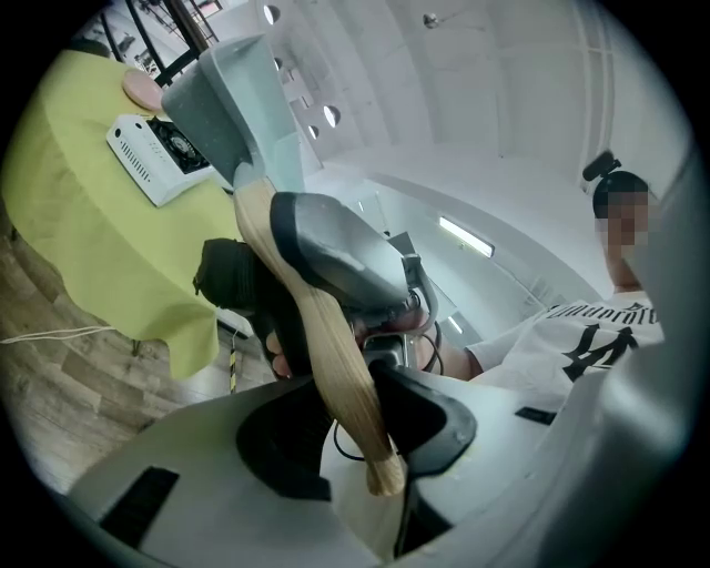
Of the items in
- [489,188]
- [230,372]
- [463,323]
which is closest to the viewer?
[230,372]

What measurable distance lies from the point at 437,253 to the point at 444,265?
0.399 metres

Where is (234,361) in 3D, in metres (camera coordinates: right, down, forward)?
(-0.955, 0.610, 1.088)

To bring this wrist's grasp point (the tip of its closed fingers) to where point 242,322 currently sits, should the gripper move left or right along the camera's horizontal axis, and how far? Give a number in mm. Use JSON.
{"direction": "left", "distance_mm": 987}

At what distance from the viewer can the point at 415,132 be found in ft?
9.596

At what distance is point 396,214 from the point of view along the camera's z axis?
4347 mm

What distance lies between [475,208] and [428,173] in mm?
1014

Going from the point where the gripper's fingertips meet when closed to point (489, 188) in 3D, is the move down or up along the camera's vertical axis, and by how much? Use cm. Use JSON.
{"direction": "up", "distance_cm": 100.2}

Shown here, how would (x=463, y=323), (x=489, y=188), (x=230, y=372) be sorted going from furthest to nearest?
1. (x=463, y=323)
2. (x=489, y=188)
3. (x=230, y=372)

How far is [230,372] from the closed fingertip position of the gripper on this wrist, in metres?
1.435

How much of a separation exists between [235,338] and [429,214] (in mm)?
3991

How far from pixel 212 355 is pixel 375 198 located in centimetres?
438.3

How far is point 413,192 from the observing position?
6.438 feet

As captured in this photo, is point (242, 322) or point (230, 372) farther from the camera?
point (242, 322)

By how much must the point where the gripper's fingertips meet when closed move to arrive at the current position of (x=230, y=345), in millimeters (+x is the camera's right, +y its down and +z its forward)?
(-1027, 448, 1022)

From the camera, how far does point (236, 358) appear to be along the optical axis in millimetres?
1125

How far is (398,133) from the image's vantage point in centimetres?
330.1

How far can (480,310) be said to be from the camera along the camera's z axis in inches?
107.30

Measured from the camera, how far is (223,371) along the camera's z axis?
94.8 centimetres

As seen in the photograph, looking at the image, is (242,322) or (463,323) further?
(463,323)

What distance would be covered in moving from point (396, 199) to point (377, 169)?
63.09 inches

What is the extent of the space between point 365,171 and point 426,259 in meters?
2.440

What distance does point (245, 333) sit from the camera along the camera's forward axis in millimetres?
1275

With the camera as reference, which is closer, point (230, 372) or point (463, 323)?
point (230, 372)

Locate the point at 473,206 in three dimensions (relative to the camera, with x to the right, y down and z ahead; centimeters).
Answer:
(101.1, -66.6, 119.1)

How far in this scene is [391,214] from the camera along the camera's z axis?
4.320 m

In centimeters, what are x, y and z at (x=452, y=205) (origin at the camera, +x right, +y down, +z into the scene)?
(95.9, -78.1, 144.1)
